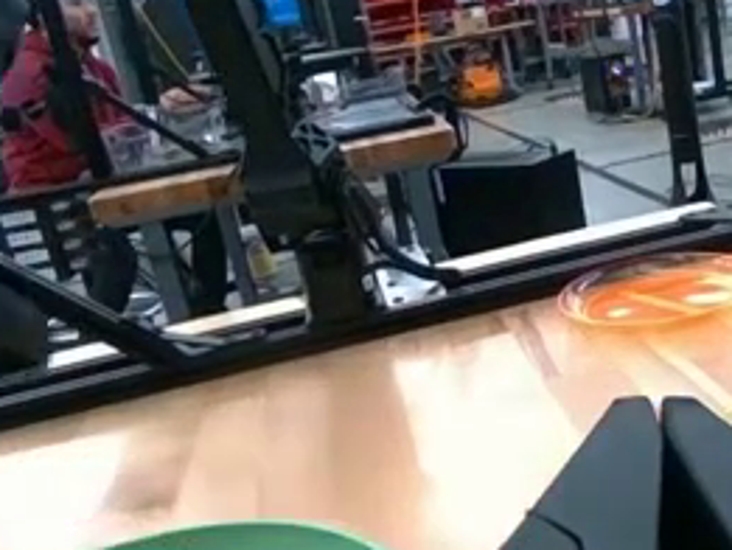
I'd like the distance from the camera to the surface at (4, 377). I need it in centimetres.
85.0 centimetres from the camera.
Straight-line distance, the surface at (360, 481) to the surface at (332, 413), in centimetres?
roughly 11.2 centimetres
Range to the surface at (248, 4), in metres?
Its depth is about 0.668 metres.
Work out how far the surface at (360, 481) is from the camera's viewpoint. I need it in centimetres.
Maybe 54.0 centimetres.
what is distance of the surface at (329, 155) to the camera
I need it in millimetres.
Around 718 millimetres.
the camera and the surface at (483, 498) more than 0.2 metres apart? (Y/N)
Y.
